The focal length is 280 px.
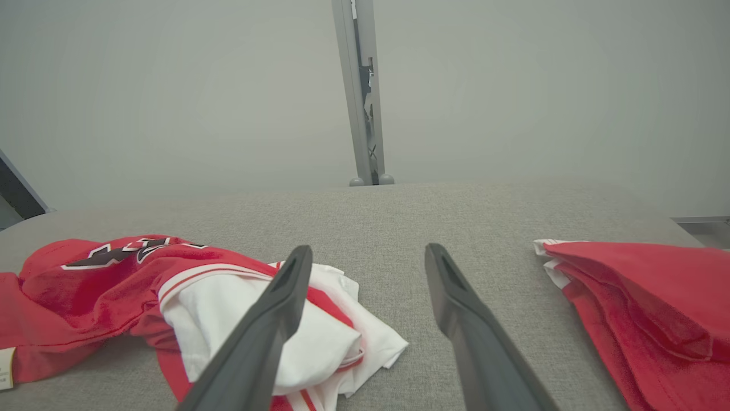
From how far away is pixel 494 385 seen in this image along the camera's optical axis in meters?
0.059

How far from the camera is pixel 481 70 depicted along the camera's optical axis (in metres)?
0.562

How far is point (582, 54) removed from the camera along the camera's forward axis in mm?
527

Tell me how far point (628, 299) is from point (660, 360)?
0.036 metres

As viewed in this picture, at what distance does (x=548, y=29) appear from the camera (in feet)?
1.672

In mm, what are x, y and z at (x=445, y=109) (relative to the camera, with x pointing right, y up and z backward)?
(178, 261, -614)

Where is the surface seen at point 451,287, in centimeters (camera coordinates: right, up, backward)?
(2.6, -1.7, -8.4)

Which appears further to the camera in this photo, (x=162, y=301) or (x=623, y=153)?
(x=623, y=153)

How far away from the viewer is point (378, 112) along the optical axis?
632 millimetres

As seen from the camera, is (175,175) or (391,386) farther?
(175,175)

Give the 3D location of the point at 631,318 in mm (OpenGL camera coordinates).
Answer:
(164, -55, -167)

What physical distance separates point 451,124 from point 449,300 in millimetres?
632

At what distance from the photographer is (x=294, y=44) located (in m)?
0.558

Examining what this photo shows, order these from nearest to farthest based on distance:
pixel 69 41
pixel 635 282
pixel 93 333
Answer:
pixel 635 282 → pixel 93 333 → pixel 69 41

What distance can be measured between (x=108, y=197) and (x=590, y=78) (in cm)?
124.8

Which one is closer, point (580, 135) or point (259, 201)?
point (259, 201)

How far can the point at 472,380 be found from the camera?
66 millimetres

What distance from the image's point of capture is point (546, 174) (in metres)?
0.680

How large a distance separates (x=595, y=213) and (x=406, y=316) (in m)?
0.264

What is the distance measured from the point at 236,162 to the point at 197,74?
8.06 inches

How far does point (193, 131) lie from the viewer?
67.5cm

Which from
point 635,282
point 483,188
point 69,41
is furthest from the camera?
point 69,41

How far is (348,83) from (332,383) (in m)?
0.588
